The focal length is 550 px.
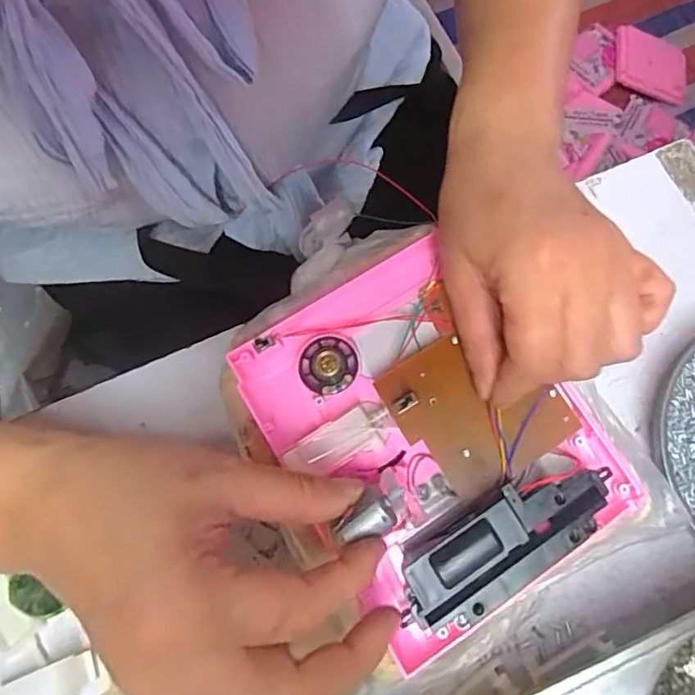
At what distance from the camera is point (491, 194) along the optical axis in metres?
0.217

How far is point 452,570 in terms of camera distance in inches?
8.71

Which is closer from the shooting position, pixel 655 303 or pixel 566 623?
pixel 655 303

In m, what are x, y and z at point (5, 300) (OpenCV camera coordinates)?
(-0.452, -0.072, 0.848)

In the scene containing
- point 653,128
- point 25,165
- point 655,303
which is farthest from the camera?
point 653,128

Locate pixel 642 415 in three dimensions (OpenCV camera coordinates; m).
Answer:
(0.162, 0.037, 0.281)

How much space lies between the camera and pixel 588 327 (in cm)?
21.0

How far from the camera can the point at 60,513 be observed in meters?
0.215

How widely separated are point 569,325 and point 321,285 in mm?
131

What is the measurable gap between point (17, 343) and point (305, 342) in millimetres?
709

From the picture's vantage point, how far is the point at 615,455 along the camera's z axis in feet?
0.803

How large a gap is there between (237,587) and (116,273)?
0.268 m

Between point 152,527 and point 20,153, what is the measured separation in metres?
0.160

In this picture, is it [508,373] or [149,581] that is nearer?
[149,581]

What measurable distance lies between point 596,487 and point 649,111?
1038 mm

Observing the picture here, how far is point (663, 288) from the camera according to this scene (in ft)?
0.725

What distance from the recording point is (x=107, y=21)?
217 millimetres

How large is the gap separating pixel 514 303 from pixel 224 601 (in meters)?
0.142

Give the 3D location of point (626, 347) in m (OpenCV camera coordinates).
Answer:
(0.121, 0.000, 0.220)

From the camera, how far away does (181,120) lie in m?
0.255

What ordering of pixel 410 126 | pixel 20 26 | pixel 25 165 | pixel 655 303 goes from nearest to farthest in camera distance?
1. pixel 20 26
2. pixel 655 303
3. pixel 25 165
4. pixel 410 126

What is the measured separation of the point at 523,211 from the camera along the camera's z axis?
0.207 m
